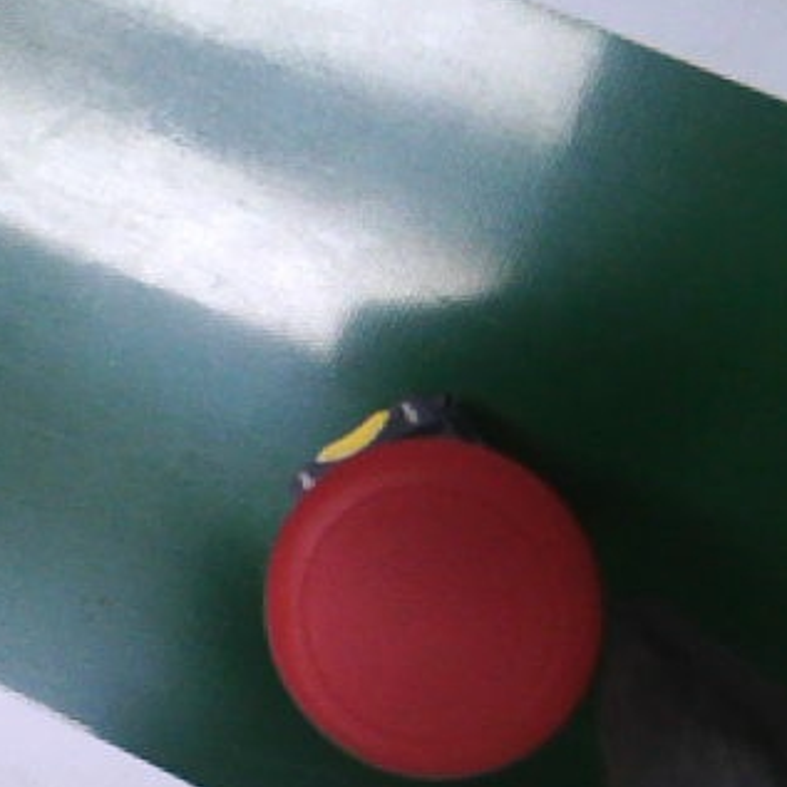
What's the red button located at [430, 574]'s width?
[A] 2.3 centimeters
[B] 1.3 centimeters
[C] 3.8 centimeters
[C]
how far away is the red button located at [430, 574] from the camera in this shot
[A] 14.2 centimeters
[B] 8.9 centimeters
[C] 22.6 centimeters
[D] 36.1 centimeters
[A]
